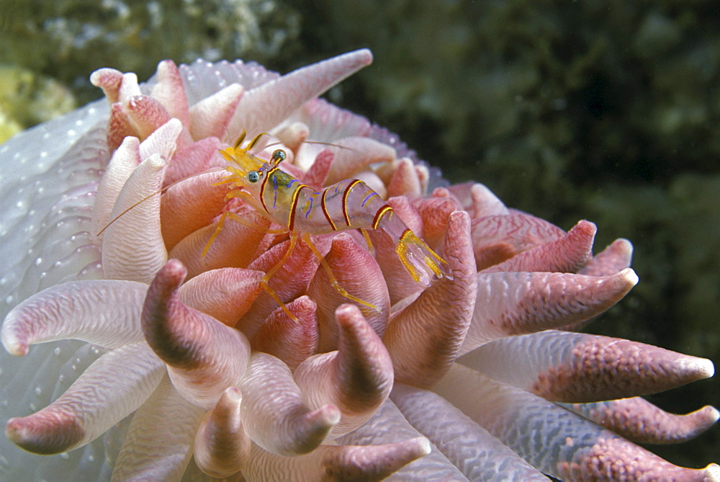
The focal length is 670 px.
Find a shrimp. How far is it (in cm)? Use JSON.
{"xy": [322, 214], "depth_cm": 7.8}
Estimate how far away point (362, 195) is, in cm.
7.7
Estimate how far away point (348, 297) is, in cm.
6.9
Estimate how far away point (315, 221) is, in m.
0.078
